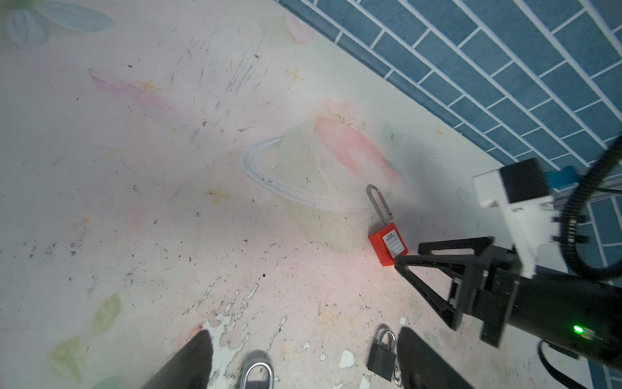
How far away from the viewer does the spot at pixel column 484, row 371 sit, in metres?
approximately 0.340m
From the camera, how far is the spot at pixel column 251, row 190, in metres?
approximately 0.261m
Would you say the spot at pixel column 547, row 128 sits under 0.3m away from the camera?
no
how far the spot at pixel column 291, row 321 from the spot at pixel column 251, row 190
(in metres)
approximately 0.146m
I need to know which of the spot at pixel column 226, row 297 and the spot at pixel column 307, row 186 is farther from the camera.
the spot at pixel column 307, row 186
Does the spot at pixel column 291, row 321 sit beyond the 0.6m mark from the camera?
no
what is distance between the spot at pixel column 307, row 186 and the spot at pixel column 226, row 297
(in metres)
approximately 0.158m
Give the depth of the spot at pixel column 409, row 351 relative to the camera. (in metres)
approximately 0.081m
